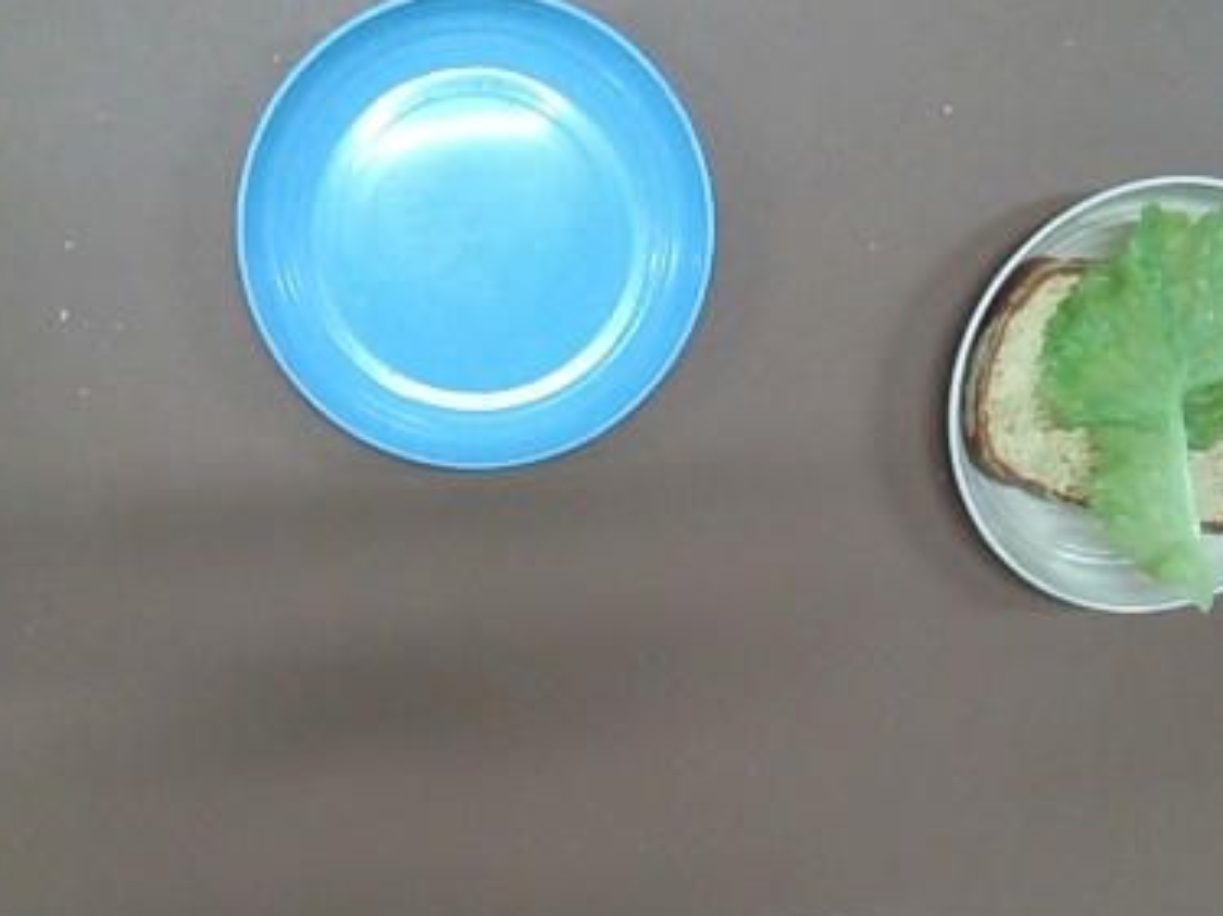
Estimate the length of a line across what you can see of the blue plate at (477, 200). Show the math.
True size ≈ 19.9 cm
Opposite edges: (239, 228), (712, 228)
Apparent size = 712 − 239 = 473 px
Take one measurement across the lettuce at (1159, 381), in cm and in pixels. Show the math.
True size ≈ 14.8 cm
Opposite edges: (1106, 532), (1220, 213)
Apparent size = √((1220 − 1106)² + (532 − 213)²) = 339 px
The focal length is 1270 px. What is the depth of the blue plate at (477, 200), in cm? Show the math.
Distance from the camera = focal length × true size ÷ apparent size = 1270 × 19.9 ÷ 473 = 53.4 cm
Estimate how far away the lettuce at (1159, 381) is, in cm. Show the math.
Distance from the camera = focal length × true size ÷ apparent size = 1270 × 14.8 ÷ 339 = 55.4 cm
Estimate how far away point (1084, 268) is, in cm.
55.6
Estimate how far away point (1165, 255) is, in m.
0.540
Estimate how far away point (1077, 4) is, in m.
0.553
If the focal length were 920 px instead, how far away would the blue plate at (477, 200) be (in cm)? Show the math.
Distance from the camera = focal length × true size ÷ apparent size = 920 × 19.9 ÷ 473 = 38.7 cm
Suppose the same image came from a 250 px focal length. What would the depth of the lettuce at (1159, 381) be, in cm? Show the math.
Distance from the camera = focal length × true size ÷ apparent size = 250 × 14.8 ÷ 339 = 10.9 cm
